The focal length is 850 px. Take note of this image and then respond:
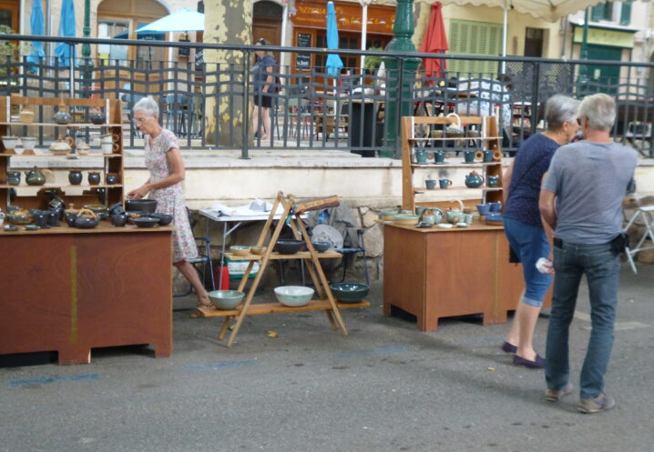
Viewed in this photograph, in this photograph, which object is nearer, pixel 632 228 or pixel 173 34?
pixel 632 228

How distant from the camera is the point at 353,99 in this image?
8.73m

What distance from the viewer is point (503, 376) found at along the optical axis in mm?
5704

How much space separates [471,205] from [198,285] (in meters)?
3.05

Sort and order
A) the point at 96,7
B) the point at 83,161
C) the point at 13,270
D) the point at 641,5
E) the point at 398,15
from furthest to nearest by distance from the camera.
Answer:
the point at 641,5, the point at 96,7, the point at 398,15, the point at 83,161, the point at 13,270

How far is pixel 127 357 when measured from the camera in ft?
19.6

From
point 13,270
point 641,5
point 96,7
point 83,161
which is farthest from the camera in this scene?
point 641,5

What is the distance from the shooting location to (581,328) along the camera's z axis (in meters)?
7.13

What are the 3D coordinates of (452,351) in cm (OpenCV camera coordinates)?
(94, 94, 634)

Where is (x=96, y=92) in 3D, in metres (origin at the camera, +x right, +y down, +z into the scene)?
(-2.18, -1.27, 7.95)

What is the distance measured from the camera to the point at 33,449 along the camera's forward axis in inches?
169

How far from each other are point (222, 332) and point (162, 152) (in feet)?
5.17

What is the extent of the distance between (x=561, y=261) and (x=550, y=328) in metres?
0.42

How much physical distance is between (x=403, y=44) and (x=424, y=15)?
14628 millimetres

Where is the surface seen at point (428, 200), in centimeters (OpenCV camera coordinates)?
(109, -27, 906)

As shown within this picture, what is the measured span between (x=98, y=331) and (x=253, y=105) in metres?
3.73

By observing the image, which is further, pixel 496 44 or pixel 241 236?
pixel 496 44

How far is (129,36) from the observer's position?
2232 centimetres

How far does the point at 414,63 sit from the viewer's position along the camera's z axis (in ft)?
30.4

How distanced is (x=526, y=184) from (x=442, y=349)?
4.75ft

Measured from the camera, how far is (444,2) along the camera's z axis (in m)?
16.8

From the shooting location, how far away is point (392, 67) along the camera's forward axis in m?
9.40
